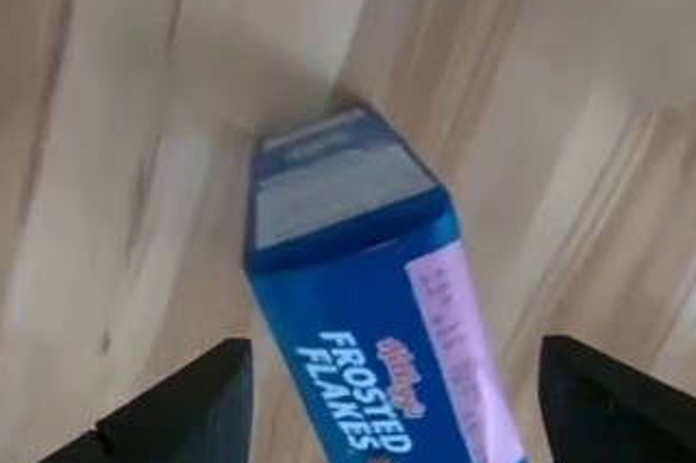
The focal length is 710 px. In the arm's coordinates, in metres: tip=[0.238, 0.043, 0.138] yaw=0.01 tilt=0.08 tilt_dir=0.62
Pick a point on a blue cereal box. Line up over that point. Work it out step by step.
Blue cereal box: at (355, 251)
Going straight down, the gripper lands at: (384, 298)
Offset right in the image ≈ -0.006 m
Offset up in the image ≈ 0.009 m
Image right, in the arm's axes = (cos(yaw), sin(yaw)) = (cos(0.01), sin(0.01)) = (1.000, 0.010)
Image up, in the arm's axes = (-sin(yaw), cos(yaw)) = (-0.010, 1.000)
Move = offset right × image right + offset up × image up = -0.006 × (1.000, 0.010) + 0.009 × (-0.010, 1.000) = (-0.006, 0.009) m
Target = tip + move = (0.238, 0.043) + (-0.006, 0.009) = (0.232, 0.052) m
Distance to move = √((-0.006)² + 0.009²) = 0.011 m
Already lined up (within 0.02 m)? 0.011 < 0.02, so yes
